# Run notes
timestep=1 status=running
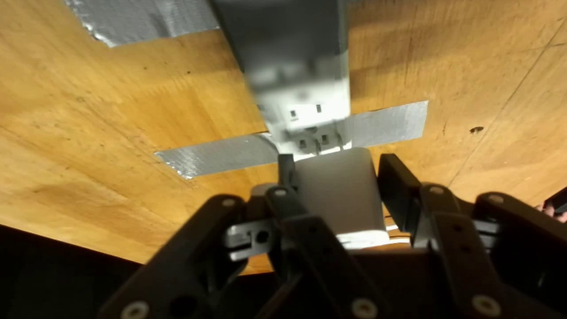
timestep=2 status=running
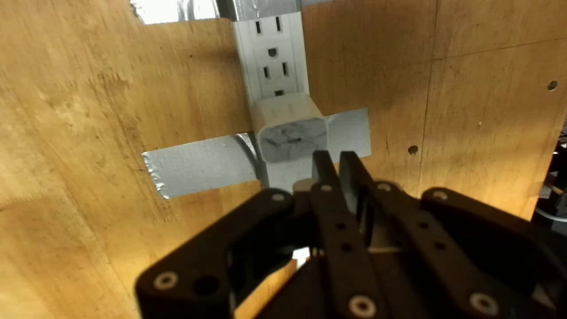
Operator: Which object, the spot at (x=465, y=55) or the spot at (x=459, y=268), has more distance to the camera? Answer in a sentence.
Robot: The spot at (x=465, y=55) is further.
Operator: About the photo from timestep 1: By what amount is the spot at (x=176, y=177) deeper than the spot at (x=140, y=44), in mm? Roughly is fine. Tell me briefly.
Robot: Estimated 122 mm.
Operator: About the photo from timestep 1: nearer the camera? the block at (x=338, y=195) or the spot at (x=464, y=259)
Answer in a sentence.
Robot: That would be the spot at (x=464, y=259).
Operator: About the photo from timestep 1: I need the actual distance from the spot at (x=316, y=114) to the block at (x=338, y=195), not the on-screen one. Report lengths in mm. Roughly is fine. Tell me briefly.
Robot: Somewhere around 41 mm.
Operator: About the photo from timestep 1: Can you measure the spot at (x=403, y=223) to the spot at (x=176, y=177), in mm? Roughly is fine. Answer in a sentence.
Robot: That's roughly 192 mm.
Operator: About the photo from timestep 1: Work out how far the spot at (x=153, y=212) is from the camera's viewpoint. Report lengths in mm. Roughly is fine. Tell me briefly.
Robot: 337 mm or so.
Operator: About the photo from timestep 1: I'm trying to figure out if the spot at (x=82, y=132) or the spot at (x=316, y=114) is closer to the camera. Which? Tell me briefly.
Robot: The spot at (x=316, y=114), by the look of it.
